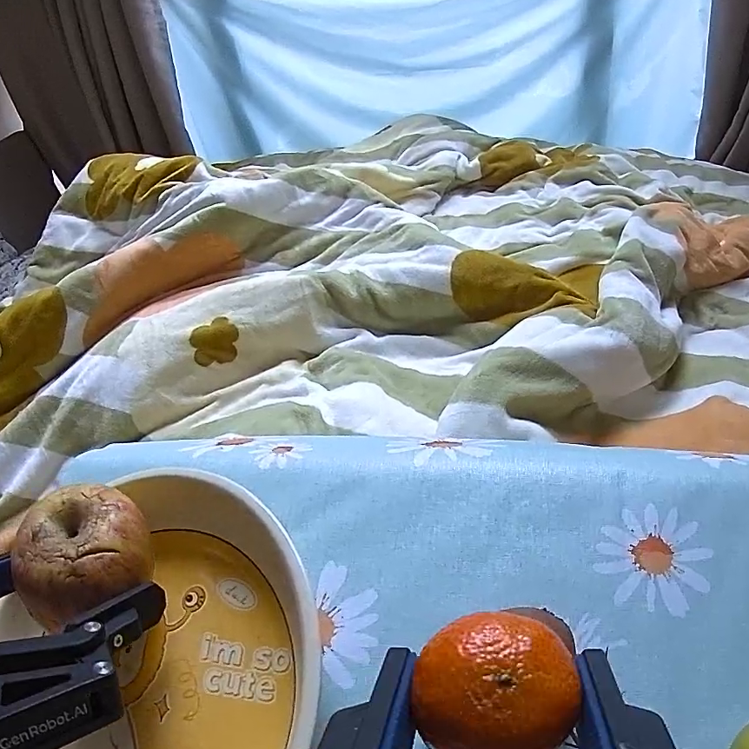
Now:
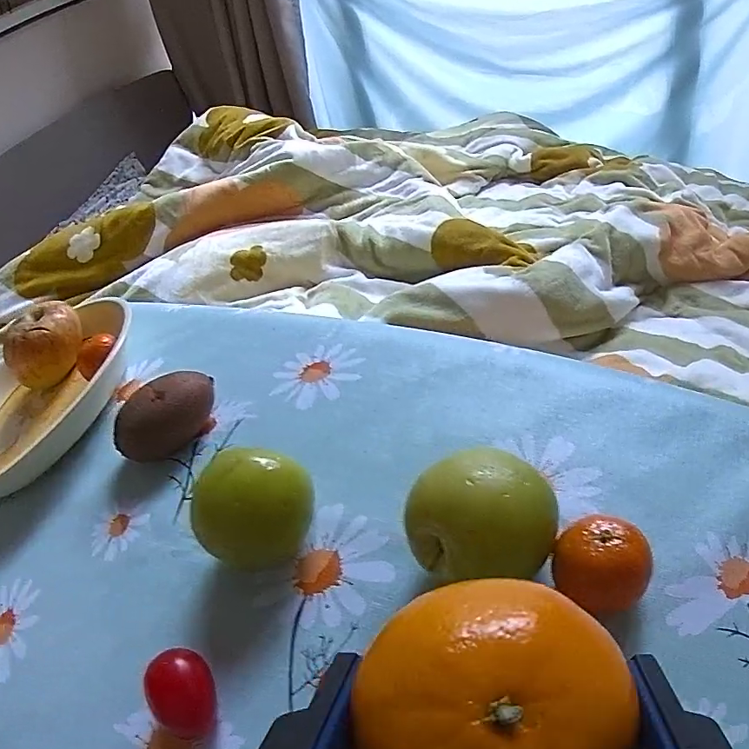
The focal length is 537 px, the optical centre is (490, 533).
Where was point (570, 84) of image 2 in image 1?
[479, 75]
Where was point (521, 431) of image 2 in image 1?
out of view
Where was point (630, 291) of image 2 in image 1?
[675, 312]
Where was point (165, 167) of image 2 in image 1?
[51, 240]
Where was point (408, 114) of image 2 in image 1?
[298, 132]
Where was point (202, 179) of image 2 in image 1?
[104, 246]
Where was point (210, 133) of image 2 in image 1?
[98, 189]
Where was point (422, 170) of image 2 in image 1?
[378, 194]
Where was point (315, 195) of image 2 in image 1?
[258, 242]
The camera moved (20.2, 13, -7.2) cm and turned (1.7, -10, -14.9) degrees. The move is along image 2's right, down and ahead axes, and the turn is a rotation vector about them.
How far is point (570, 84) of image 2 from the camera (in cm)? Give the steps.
Match in image 1: (479, 75)
Lens distortion: too large to triangulate
Depth by eye ≈ 97.7 cm
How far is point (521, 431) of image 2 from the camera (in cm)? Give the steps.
Match in image 1: out of view, so can't triangulate
Depth by eye ≈ 24.9 cm
